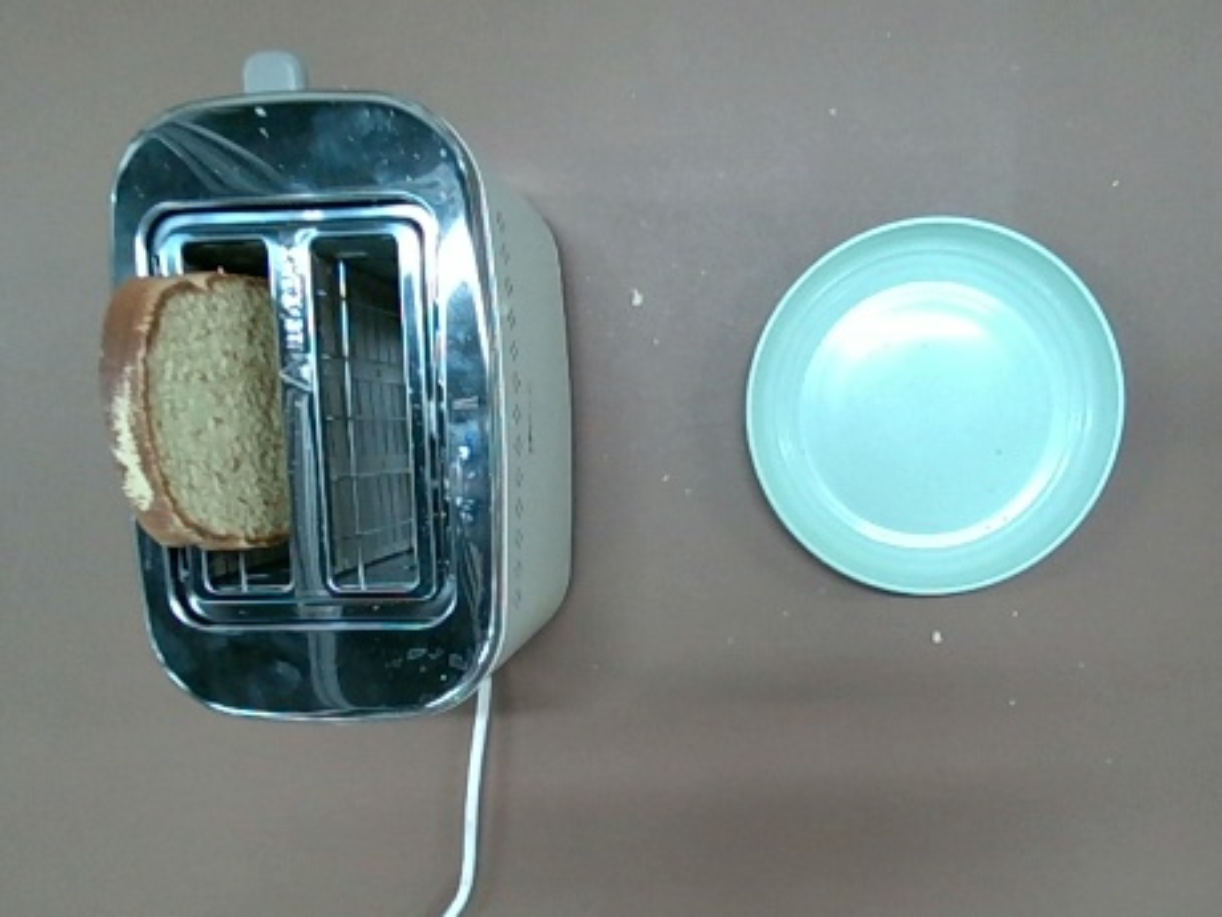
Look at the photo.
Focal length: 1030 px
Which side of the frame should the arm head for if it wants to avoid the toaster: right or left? right
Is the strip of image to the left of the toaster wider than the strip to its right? no
